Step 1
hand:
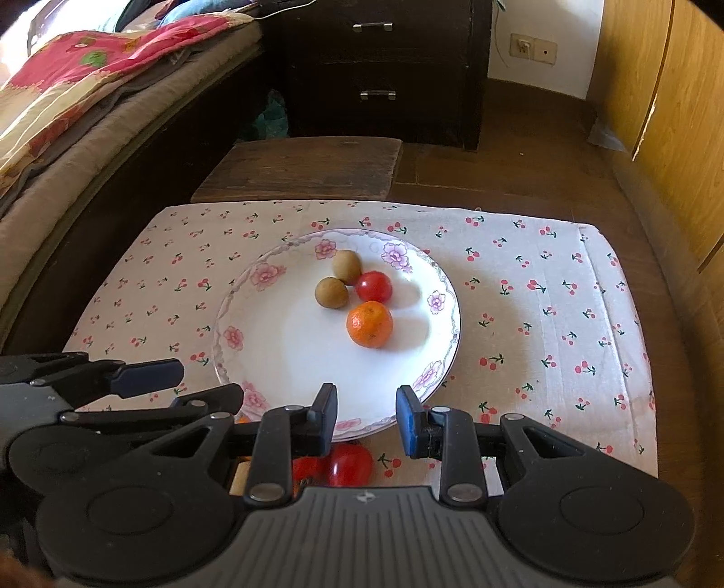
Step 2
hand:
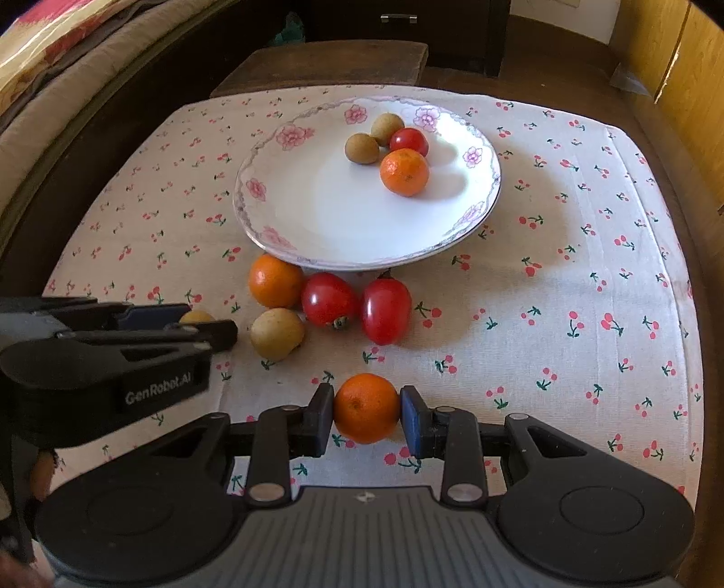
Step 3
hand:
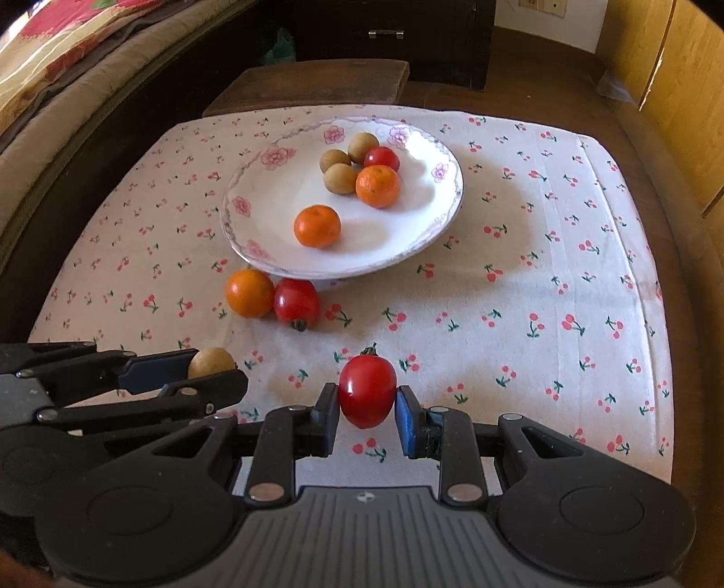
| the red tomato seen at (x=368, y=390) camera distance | 13.7 cm. |
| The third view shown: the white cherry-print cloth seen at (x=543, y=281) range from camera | 21.5 cm. |
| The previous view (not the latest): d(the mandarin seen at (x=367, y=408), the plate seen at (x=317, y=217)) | 14.5 cm. |
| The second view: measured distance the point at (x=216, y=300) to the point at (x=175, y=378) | 11.5 cm. |
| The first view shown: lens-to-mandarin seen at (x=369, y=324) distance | 23.7 cm. |
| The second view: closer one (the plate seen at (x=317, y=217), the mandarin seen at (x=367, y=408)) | The mandarin. |
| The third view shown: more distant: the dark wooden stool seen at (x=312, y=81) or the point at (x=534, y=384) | The dark wooden stool seen at (x=312, y=81). |
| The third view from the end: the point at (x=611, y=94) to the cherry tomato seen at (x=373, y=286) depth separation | 42.0 cm. |
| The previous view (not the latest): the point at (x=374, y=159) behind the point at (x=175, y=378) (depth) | 13.2 cm. |
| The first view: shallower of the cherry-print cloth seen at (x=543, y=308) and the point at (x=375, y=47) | The cherry-print cloth seen at (x=543, y=308). |
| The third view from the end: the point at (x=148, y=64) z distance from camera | 35.2 cm. |
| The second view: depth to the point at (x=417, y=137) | 22.3 cm. |
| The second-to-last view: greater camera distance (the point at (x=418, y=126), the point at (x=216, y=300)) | The point at (x=418, y=126). |
